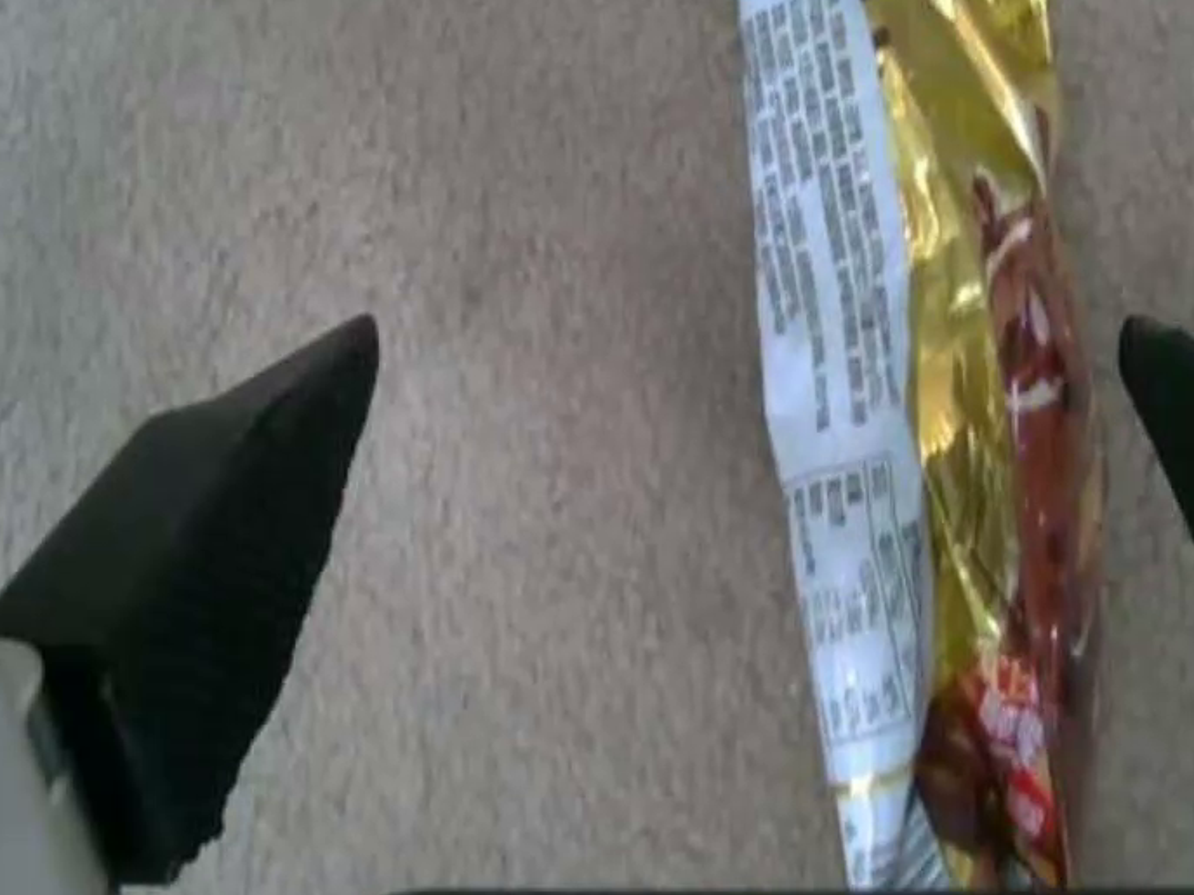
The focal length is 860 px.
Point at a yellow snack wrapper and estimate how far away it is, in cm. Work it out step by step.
Location: (923, 284)
Opposite edges: (756, 304), (1069, 291)
Size in the image = sqrt((1069 - 756)^2 + (304 - 291)^2) = 313 px
Actual size ≈ 5.1 cm
Depth = focal length * actual size / size in the image = 860 * 5.1 / 313 = 14.0 cm
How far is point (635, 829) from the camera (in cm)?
16.9
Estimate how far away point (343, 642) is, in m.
0.183
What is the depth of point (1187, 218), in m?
0.153
